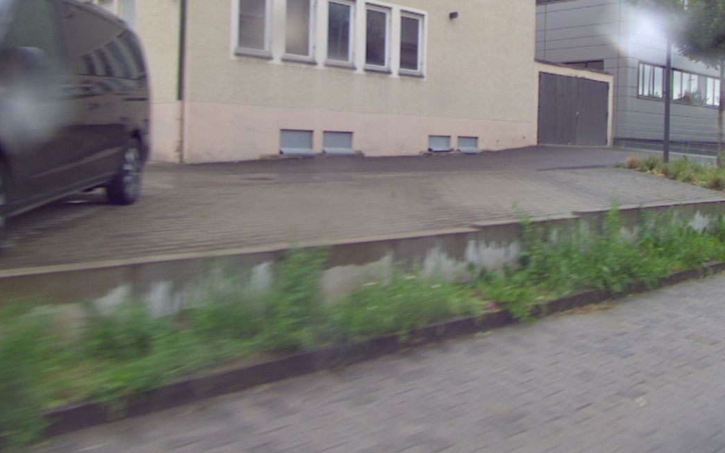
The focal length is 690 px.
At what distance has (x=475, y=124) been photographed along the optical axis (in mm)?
20053

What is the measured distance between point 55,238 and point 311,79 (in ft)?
37.0

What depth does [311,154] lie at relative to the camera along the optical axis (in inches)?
627

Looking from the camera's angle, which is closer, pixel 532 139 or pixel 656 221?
pixel 656 221

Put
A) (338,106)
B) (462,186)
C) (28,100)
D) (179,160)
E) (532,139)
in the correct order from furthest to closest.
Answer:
(532,139), (338,106), (179,160), (462,186), (28,100)

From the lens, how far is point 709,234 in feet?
27.7

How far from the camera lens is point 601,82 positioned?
24560 mm

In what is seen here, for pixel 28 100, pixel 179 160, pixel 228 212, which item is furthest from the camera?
pixel 179 160

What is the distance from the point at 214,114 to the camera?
14261mm

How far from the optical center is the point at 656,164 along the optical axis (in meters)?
15.7

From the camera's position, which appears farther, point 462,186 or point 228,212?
point 462,186

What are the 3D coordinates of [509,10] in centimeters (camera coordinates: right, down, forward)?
(452, -636, 2066)

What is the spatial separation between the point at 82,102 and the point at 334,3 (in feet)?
39.2

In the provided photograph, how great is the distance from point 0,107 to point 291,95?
458 inches

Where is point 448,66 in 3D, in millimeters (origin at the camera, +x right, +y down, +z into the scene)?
(2408, -4306, 19032)

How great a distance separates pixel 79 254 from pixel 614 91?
79.1 feet

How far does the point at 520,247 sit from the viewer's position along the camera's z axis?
621cm

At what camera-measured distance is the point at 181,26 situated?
13.9 m

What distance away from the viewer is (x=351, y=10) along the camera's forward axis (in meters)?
16.5

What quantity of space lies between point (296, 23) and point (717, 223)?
15403 mm

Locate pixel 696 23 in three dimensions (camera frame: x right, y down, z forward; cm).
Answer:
(660, -385, 1331)

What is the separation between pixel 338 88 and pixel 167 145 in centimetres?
426

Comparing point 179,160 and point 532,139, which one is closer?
point 179,160
